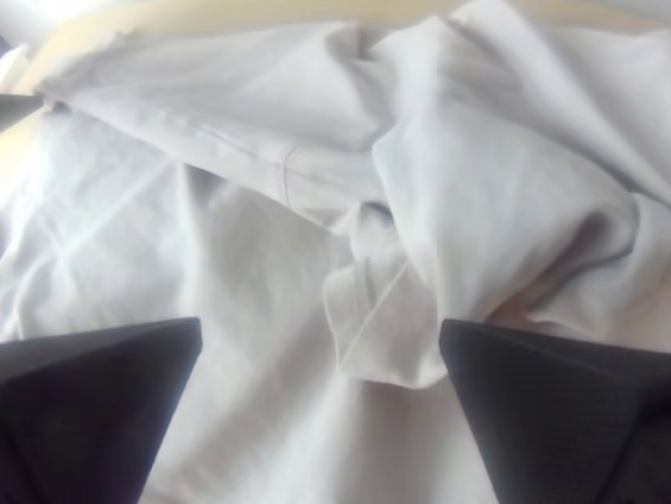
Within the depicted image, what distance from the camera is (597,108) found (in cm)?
14.0

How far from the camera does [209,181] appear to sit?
226 millimetres

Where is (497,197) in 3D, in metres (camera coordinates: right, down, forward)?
(0.054, -0.017, 0.128)

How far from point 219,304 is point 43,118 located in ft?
1.224

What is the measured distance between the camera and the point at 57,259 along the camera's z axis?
0.259 m

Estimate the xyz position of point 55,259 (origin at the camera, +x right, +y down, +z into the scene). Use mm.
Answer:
(-215, 9, 260)

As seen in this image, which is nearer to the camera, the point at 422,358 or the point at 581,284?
the point at 581,284

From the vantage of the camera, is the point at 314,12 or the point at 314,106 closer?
the point at 314,106

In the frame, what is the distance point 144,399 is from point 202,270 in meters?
0.138

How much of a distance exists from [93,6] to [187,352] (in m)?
0.885

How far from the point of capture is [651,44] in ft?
0.448

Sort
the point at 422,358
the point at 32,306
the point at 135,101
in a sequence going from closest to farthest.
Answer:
the point at 422,358 → the point at 32,306 → the point at 135,101

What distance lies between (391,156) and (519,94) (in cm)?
7.0

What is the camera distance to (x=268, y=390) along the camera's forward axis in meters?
0.181

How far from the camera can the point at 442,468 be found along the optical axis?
0.513 feet

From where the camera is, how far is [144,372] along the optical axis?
78mm

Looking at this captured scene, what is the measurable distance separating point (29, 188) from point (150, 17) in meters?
0.230

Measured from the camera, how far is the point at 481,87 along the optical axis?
167 mm

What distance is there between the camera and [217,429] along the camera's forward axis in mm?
179

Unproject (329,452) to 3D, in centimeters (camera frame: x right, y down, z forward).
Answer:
(-0.2, 8.7, 16.2)

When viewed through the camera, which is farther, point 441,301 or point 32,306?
point 32,306

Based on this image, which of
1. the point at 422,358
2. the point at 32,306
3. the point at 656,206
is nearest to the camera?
the point at 656,206

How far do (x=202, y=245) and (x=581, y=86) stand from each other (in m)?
0.206
